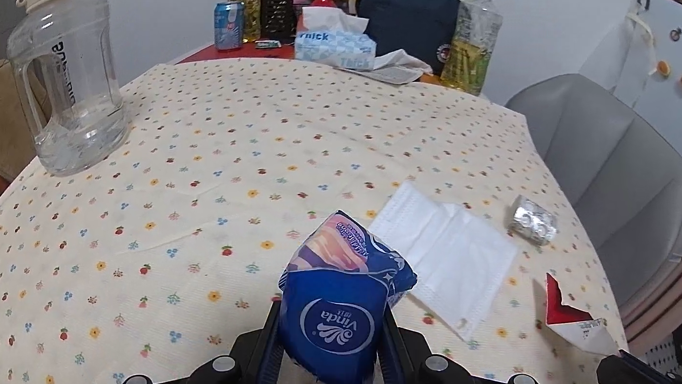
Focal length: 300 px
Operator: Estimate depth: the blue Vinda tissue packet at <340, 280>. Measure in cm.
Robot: Approximately 10.8cm.
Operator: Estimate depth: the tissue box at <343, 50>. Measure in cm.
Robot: Approximately 43.7cm.
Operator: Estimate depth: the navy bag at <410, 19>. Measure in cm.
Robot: Approximately 47.1cm.
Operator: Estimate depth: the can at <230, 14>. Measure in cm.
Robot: Approximately 47.9cm.
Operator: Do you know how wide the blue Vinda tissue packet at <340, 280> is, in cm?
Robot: 4.0cm or so.
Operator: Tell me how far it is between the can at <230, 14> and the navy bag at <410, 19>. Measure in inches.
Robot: It comes to 14.6in.
